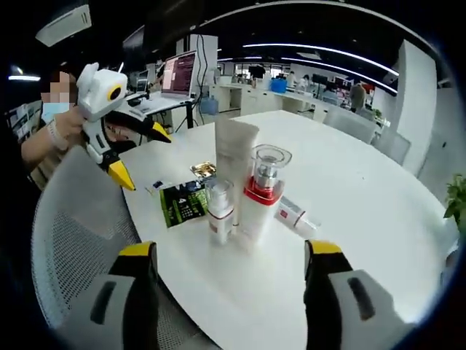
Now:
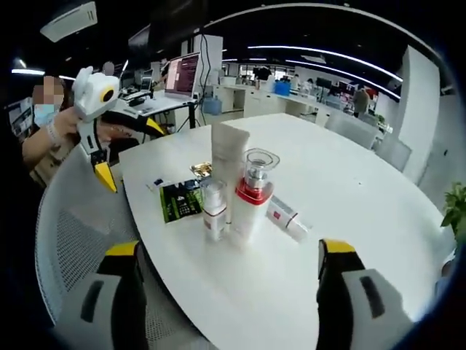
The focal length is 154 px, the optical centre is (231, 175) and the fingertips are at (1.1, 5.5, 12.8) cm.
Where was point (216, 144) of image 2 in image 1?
[221, 141]
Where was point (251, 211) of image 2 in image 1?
[261, 211]
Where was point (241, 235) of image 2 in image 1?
[249, 237]
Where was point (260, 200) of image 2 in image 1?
[271, 200]
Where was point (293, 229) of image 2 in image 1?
[301, 227]
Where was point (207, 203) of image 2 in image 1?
[214, 205]
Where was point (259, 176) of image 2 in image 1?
[270, 174]
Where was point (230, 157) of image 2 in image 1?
[237, 155]
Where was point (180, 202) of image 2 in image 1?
[182, 205]
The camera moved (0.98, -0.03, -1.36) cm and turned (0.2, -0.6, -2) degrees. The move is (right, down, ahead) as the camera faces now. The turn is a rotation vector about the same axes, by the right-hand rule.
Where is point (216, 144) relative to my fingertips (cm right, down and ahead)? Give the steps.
Same point in image 1: (221, 141)
Lens distortion: small
With the camera's turn undone = (221, 141) rotated by (-0.2, 0.6, 2) degrees = (224, 141)
Shift in x = 224 − 216 = 8 px, too small to triangulate
Depth by eye ≈ 19.0 cm
Right of the camera = (x − centre x) × depth / focal length = (216 − 231) × 19.0 / 154 = -1.9 cm
Down from the camera = (y − centre y) × depth / focal length = (144 − 175) × 19.0 / 154 = -3.8 cm
From the fingertips = (right, down, depth) − fingertips = (-1.9, -3.8, 19.0) − (1.1, 5.5, 12.8) = (-3.0, -9.3, 6.2) cm
Between the fingers? no
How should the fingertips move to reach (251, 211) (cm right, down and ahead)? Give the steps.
Same point in image 1: (261, 211)
Lens distortion: too large to triangulate
Depth by eye ≈ 17.4 cm
Right of the camera = (x − centre x) × depth / focal length = (251 − 231) × 17.4 / 154 = 2.3 cm
Down from the camera = (y − centre y) × depth / focal length = (211 − 175) × 17.4 / 154 = 4.1 cm
From the fingertips = (right, down, depth) − fingertips = (2.3, 4.1, 17.4) − (1.1, 5.5, 12.8) = (1.2, -1.4, 4.6) cm
Between the fingers? no
